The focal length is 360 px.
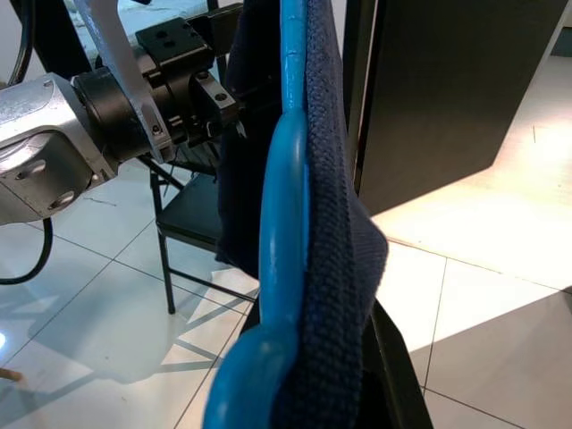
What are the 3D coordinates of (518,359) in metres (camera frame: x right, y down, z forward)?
(0.619, 0.391, 0.948)

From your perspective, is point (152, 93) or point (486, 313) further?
point (486, 313)

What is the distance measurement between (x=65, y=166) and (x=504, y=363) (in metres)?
1.11

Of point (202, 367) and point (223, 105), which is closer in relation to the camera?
point (223, 105)

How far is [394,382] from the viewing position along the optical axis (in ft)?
0.22

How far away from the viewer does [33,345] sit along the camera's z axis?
104.5 cm

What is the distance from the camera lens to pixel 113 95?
0.631ft

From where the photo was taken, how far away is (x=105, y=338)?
1052 millimetres

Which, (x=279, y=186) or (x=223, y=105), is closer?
(x=279, y=186)

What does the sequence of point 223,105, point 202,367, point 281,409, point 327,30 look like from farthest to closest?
point 202,367, point 223,105, point 327,30, point 281,409

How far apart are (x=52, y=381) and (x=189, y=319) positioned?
390mm

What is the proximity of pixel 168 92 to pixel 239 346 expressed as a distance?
0.17 m

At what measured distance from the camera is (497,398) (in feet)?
2.92

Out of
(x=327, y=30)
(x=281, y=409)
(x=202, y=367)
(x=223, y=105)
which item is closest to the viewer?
(x=281, y=409)

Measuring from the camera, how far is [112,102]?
0.630ft

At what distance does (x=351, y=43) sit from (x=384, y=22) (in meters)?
0.14

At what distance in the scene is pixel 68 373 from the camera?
98.6 centimetres

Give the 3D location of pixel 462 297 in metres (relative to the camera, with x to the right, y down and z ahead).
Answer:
(0.529, 0.253, 1.072)

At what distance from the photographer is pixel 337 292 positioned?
6.7cm

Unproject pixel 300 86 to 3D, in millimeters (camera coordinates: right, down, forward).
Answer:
(3, -28, 80)

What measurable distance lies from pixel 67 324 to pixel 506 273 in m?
1.37

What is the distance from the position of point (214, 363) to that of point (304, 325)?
102.8 cm

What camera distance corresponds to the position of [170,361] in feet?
3.28
